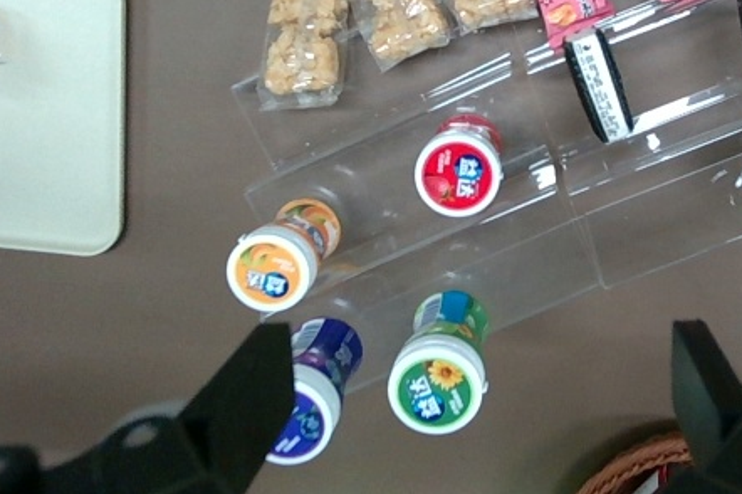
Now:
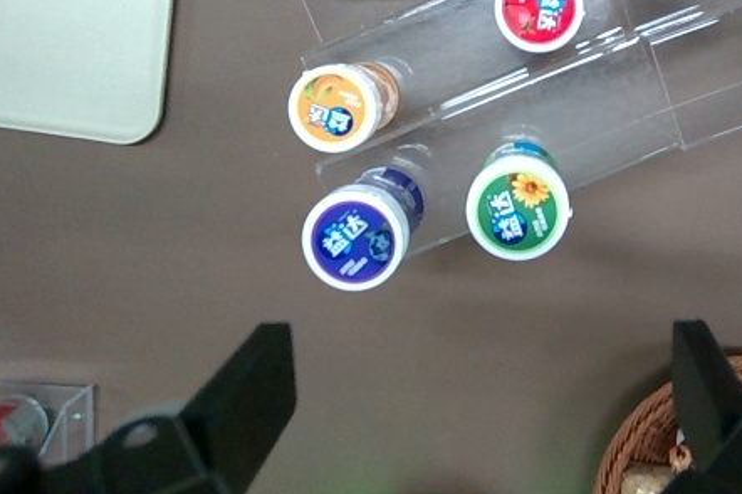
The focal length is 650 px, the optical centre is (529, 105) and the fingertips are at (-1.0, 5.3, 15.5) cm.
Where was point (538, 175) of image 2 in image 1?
[451, 361]
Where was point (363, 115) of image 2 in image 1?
[298, 277]
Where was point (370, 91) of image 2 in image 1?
[302, 255]
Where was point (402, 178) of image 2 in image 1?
[338, 332]
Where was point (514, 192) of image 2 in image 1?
[430, 377]
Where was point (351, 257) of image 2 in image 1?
[285, 437]
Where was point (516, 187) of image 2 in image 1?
[432, 372]
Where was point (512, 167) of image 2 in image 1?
[428, 354]
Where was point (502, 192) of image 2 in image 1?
[420, 377]
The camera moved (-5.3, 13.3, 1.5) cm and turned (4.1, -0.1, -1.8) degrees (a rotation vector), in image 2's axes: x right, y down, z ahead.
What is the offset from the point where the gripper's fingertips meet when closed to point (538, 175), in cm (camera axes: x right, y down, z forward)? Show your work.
In image 1: (451, 361)
Lens distortion: small
Without the rotation = (451, 361) rotated by (-4.1, 0.1, 1.8) degrees = (441, 414)
Disparity in y = 414 - 175 = 239 px
Pixels from centre = 414 - 105 = 309 px
Depth = (focal length * move down - pixels from centre * move ahead) / disparity = (650 * 13.3 - 309 * 1.5) / 239 = (8645 - 463.5) / 239 = 8181.5 / 239 = 34.2 cm
Right of the camera = (x - centre x) * depth / focal length = (538 - 529) * 34.2 / 650 = 0.5 cm
Down from the camera = (y - centre y) * depth / focal length = (175 - 105) * 34.2 / 650 = 3.7 cm
Offset = (right, down, depth) - fingertips = (0.5, 3.7, 34.2) - (-1.0, 5.3, 15.5) = (1.5, -1.6, 18.7) cm
Is that point where the fingertips would close? no
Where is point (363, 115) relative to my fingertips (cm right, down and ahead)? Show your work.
In image 1: (298, 277)
Lens distortion: small
Without the rotation = (298, 277) rotated by (-4.1, 0.1, 1.8) degrees = (288, 320)
Disparity in y = 320 - 115 = 205 px
Pixels from centre = 320 - 105 = 215 px
Depth = (focal length * move down - pixels from centre * move ahead) / disparity = (650 * 13.3 - 215 * 1.5) / 205 = (8645 - 322.5) / 205 = 8322.5 / 205 = 40.6 cm
Right of the camera = (x - centre x) * depth / focal length = (363 - 529) * 40.6 / 650 = -10.4 cm
Down from the camera = (y - centre y) * depth / focal length = (115 - 105) * 40.6 / 650 = 0.6 cm
Offset = (right, down, depth) - fingertips = (-10.4, 0.6, 40.6) - (-1.0, 5.3, 15.5) = (-9.4, -4.7, 25.1) cm
Is that point where the fingertips would close? no
